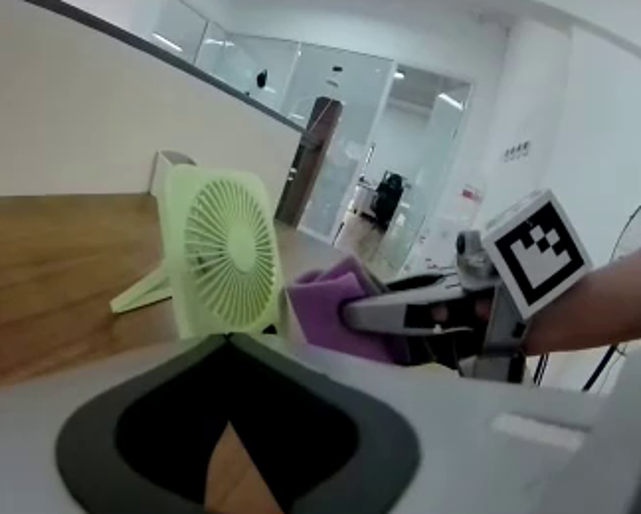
(1) Is the point at [495, 74] out past 6 m from the camera? Reply YES or NO.
Solution: NO
(2) What distance separates the point at [347, 159] from the camera? Answer in m.
Solution: 3.59 m
(3) Based on this photo, what's the distance between the point at [131, 212] and the point at [101, 269]? Answer in m.
Solution: 0.18 m
(4) Is the point at [101, 269] nearer the camera than the point at [131, 212], or is it the reverse?
Solution: The point at [101, 269]
